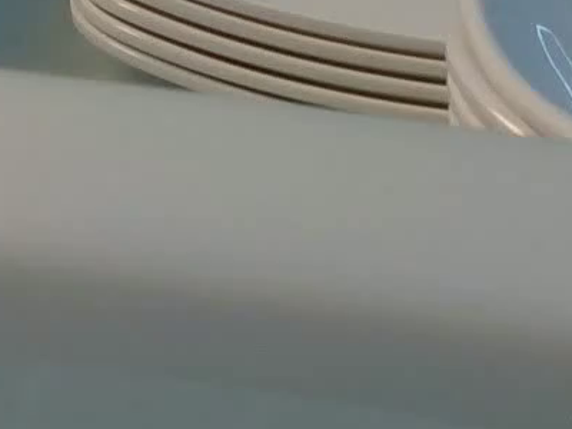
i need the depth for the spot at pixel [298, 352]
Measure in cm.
approx. 12.9cm
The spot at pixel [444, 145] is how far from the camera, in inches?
approx. 5.5in
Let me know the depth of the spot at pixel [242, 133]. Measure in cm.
approx. 13.9cm
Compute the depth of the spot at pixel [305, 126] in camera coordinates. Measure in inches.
approx. 5.5in
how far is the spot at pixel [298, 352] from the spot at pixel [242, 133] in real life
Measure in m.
approx. 0.025m
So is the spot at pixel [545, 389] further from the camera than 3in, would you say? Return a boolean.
true
